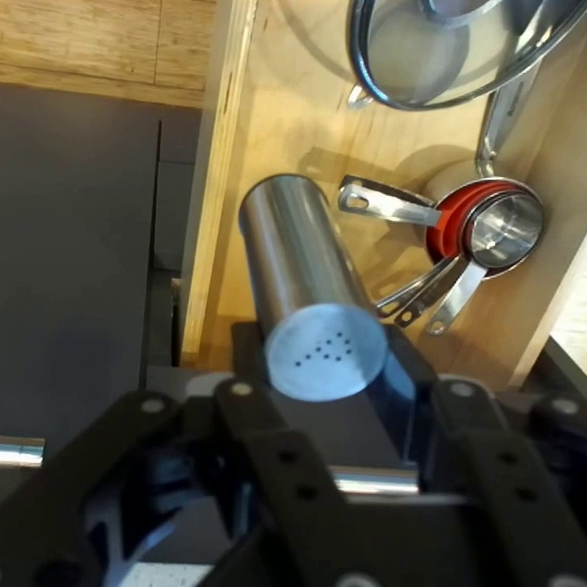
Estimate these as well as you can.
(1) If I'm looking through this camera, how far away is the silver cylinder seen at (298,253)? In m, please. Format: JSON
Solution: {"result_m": 0.171}
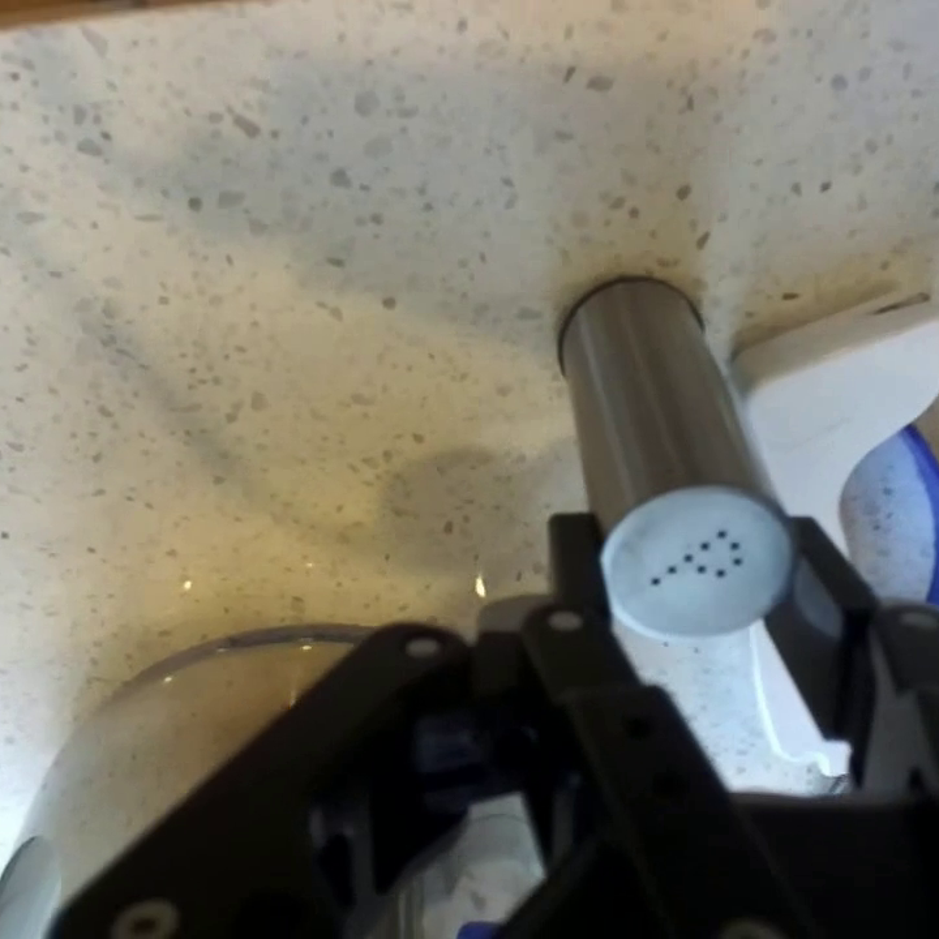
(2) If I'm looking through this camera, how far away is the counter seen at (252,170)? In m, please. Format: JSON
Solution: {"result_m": 0.195}
